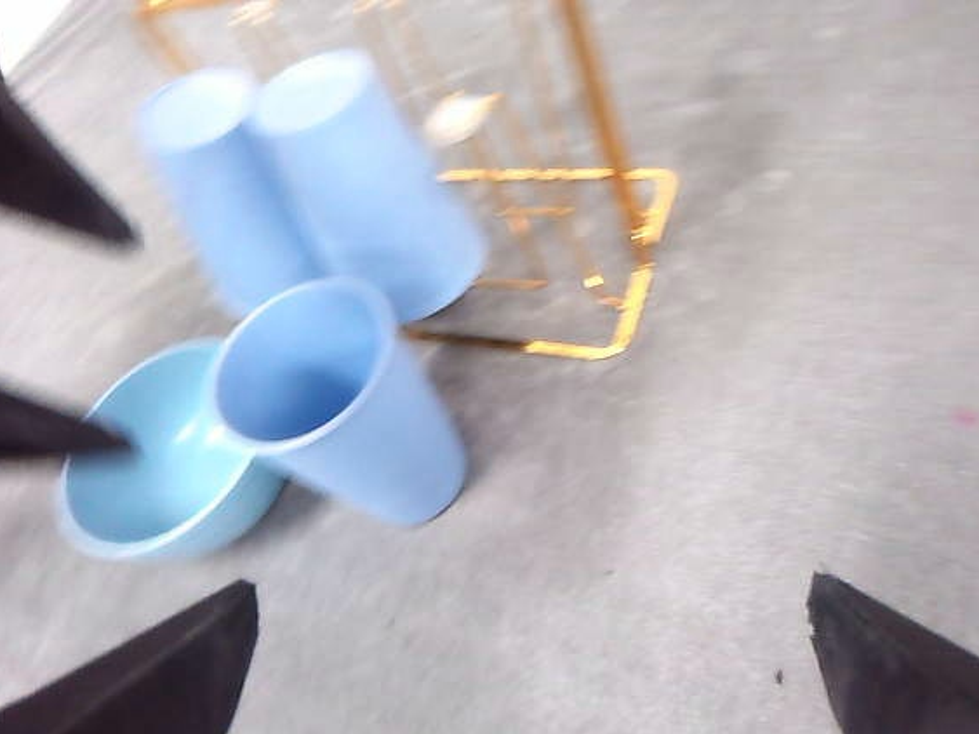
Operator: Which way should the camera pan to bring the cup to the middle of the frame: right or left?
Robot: left
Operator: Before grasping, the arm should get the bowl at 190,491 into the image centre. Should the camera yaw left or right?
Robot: left
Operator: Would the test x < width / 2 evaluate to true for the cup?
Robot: yes
